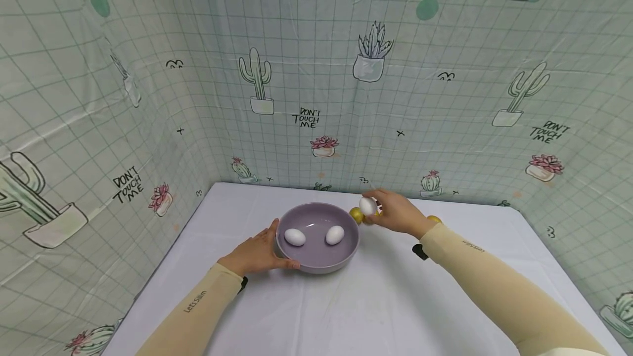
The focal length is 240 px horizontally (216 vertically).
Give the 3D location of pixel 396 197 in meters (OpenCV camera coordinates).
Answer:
(0.177, 0.044, 0.517)

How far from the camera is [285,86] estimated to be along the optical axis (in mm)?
557

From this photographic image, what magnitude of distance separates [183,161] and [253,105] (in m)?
0.251

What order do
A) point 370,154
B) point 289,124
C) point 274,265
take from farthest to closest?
1. point 370,154
2. point 289,124
3. point 274,265

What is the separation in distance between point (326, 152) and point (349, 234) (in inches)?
10.56

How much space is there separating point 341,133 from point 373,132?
0.089 metres

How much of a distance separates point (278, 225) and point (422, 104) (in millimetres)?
483

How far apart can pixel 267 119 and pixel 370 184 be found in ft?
1.328

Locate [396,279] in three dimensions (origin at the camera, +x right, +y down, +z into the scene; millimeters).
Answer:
(200, 270, 580)

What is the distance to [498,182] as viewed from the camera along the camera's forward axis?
75.4 centimetres

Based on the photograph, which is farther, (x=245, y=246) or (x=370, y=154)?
(x=370, y=154)

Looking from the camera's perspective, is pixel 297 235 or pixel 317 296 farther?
pixel 297 235

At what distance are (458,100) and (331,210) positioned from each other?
0.429 metres

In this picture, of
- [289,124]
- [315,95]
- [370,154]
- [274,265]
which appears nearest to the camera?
[274,265]

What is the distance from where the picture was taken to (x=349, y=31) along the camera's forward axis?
478 mm

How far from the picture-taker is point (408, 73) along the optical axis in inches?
21.15

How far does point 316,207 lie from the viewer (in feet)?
2.089

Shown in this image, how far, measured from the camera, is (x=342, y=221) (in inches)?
24.97

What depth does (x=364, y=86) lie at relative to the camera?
22.14 inches

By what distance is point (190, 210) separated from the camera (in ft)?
2.199

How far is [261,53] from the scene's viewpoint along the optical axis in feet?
1.682

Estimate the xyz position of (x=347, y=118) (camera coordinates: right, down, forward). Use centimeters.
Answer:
(9.0, -17.4, 62.9)

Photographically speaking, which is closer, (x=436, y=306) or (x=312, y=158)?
(x=436, y=306)
